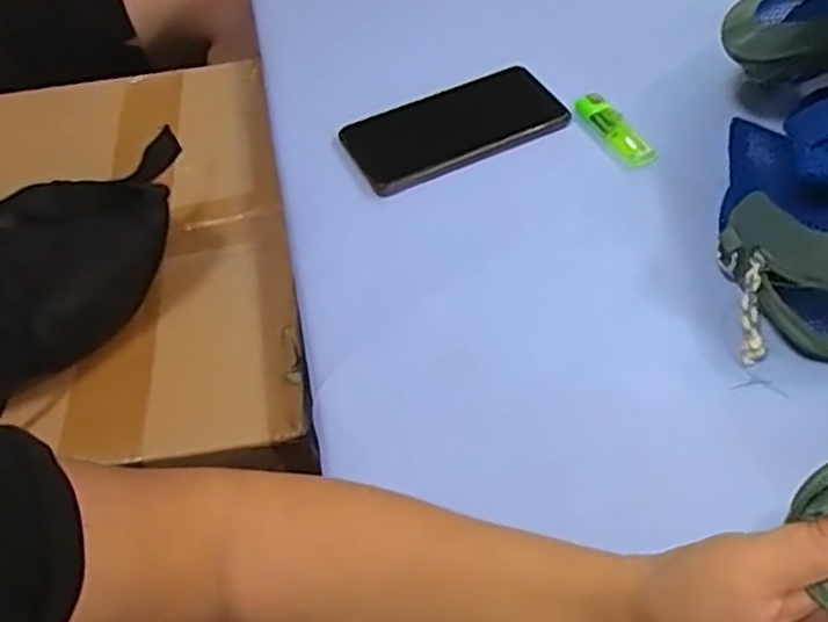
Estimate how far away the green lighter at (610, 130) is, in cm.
56.5
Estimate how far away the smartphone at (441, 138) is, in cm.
57.5
